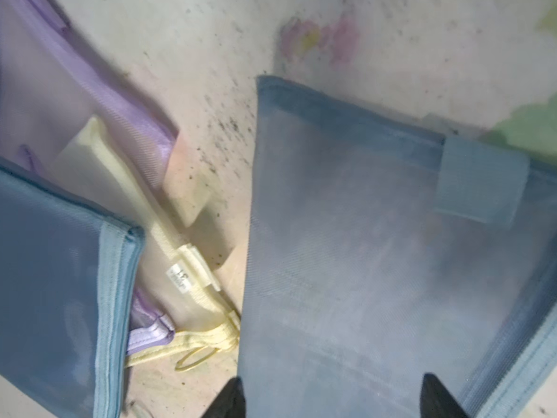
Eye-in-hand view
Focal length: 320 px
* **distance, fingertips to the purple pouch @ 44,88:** 7.5 in.
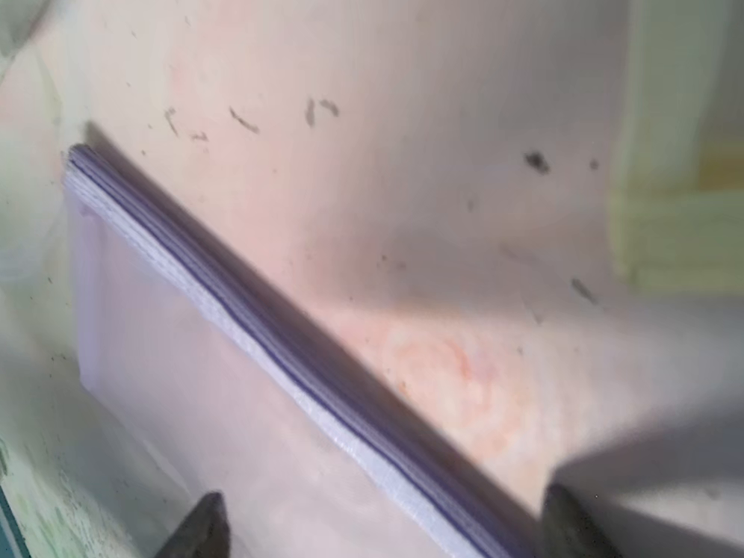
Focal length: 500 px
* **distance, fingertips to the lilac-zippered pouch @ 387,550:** 1.7 in.
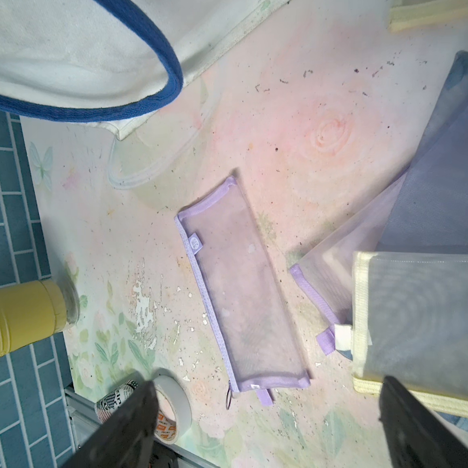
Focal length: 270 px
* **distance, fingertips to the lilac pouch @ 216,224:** 10.1 in.
